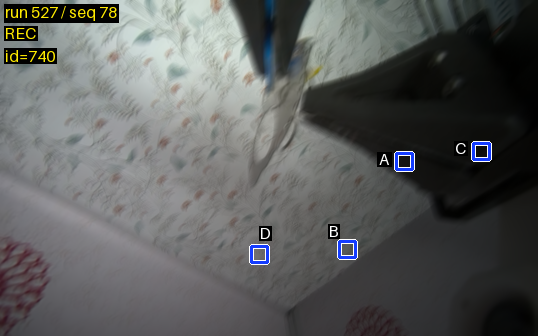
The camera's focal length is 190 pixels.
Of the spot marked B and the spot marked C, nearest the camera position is the spot marked C.
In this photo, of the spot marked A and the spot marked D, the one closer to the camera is the spot marked A.
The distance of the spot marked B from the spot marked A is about 548 mm.
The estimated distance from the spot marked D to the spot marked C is 524 mm.
